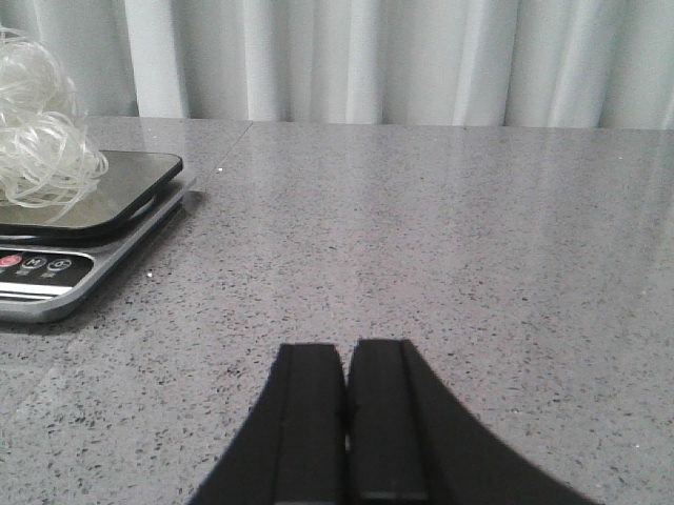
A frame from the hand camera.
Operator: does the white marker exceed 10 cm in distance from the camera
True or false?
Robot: not visible
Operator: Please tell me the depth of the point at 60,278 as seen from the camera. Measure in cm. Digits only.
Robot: 27.9
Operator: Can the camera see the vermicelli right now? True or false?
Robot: true
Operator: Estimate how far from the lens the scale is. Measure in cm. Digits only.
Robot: 28.4
